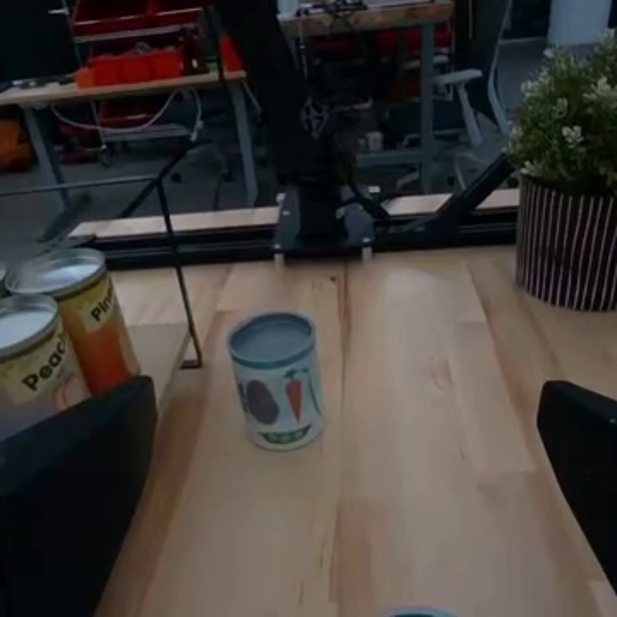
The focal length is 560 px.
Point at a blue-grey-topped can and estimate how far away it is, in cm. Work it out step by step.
Location: (269, 341)
Edges: (268, 313), (285, 449)
Size in the image = √((285 - 268)² + (449 - 313)²) = 137 px
Actual size ≈ 10.3 cm
Distance = focal length × actual size / size in the image = 560 × 10.3 / 137 = 42.1 cm
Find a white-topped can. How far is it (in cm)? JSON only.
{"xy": [4, 345], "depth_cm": 30.6}
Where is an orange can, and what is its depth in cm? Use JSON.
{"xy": [64, 275], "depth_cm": 37.7}
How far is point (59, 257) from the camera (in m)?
0.394
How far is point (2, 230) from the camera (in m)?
3.479
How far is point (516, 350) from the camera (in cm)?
50.2
